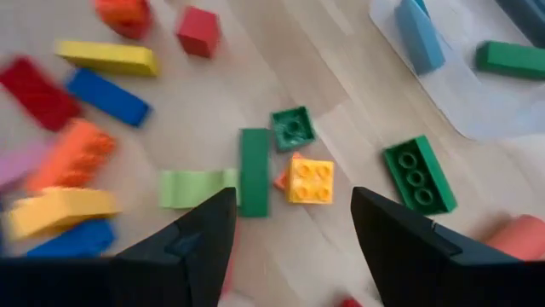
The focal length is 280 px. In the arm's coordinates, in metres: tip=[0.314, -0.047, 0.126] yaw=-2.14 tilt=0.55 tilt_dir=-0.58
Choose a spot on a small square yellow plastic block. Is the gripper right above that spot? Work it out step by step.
Small square yellow plastic block: pixel (309, 190)
Where the gripper would land: (285, 205)
Offset right in the picture: about 0.015 m
Offset up in the picture: about 0.011 m
Picture right, in the arm's axes = (cos(yaw), sin(yaw)) = (cos(-2.14), sin(-2.14)) = (-0.539, -0.842)
Picture up, in the arm's axes = (-sin(yaw), cos(yaw)) = (0.842, -0.539)
Move = offset right * picture right + offset up * picture up = 0.015 * (-0.539, -0.842) + 0.011 * (0.842, -0.539) = (0.001, -0.019) m
Target = tip + move = (0.314, -0.047) + (0.001, -0.019) = (0.315, -0.066) m
Length of the move = sqrt(0.001^2 + (-0.019)^2) = 0.019 m
Lined up (within 0.02 m)? 0.019 < 0.02, so yes
